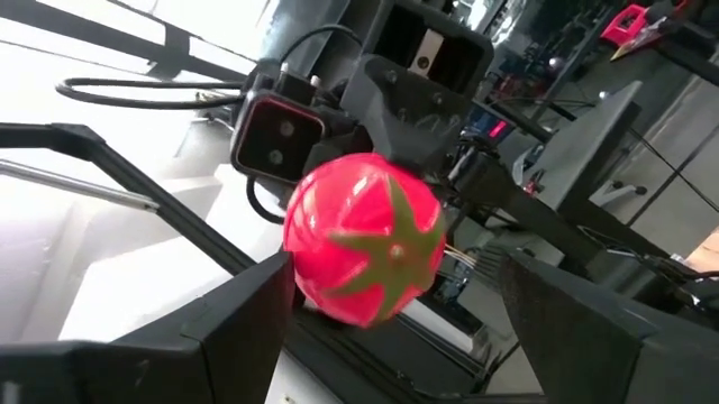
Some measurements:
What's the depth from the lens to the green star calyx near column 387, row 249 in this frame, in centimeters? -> I'd say 10.1 cm.
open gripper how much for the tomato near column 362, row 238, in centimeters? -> It's about 4.9 cm across.
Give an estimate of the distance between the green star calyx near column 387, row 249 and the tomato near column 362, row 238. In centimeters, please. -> ~0.8 cm
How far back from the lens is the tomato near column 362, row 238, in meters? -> The depth is 0.100 m.
